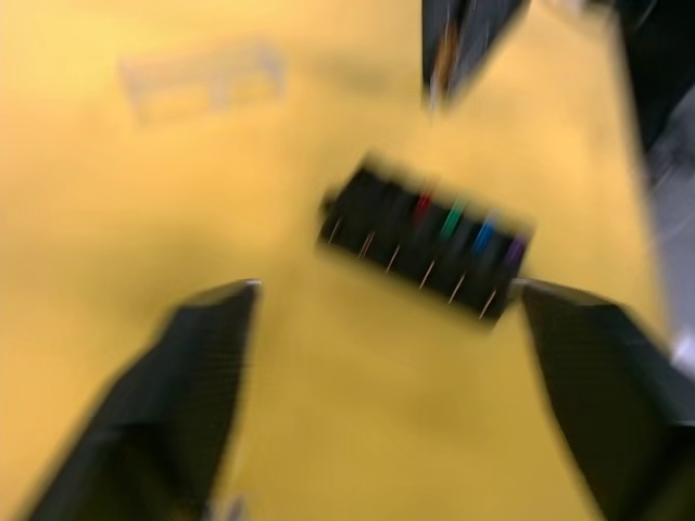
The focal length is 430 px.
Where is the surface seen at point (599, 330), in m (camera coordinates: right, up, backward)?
(0.042, -0.012, -0.070)

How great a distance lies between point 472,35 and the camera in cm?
11.6

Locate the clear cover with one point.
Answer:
[203, 79]

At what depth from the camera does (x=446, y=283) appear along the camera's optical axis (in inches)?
8.09

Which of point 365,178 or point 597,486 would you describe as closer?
point 597,486

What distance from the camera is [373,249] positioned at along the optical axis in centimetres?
21.2

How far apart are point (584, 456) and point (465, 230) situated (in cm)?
14.6

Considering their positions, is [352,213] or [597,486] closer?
[597,486]

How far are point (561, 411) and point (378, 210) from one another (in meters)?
0.142

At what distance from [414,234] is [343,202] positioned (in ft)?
0.125

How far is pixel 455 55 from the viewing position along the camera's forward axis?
0.117 meters

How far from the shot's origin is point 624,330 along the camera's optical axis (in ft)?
0.227

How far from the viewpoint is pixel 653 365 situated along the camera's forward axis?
63mm

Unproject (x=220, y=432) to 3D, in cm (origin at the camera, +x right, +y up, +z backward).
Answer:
(-2.2, -3.1, -7.6)

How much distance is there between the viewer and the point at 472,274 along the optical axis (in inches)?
7.83

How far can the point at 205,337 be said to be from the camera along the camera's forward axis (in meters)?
0.070
